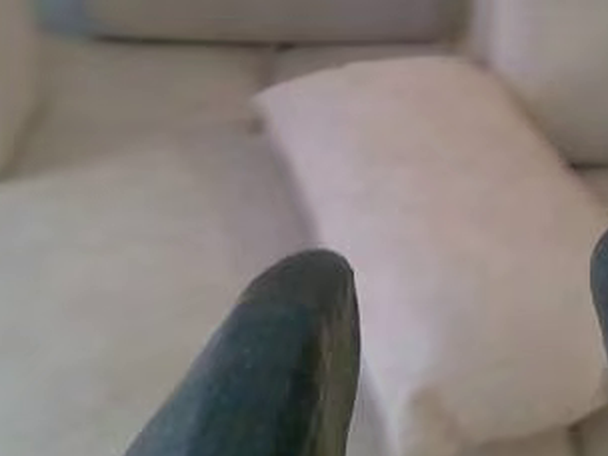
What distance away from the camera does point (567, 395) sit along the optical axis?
598 mm

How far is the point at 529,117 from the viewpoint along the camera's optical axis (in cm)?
92.8

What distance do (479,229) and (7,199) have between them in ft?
1.824

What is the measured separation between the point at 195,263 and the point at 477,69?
39.2cm

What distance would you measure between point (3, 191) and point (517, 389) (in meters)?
0.649

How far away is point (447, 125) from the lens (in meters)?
0.824

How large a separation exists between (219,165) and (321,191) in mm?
248

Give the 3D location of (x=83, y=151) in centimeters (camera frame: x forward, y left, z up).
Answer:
(104.1, 27.0, 9.6)

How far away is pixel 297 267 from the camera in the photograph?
0.304ft

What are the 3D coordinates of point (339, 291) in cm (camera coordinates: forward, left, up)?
(8.9, -0.4, -0.7)

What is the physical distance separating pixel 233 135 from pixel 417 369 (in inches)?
21.81

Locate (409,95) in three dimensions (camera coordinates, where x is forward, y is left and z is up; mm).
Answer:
(870, -114, 144)

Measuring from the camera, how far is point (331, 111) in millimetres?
874

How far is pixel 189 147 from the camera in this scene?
1.049 meters

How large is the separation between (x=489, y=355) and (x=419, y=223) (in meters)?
0.154

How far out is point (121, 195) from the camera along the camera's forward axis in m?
0.964

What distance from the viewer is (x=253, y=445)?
6.3 centimetres

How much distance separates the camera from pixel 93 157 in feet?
3.387
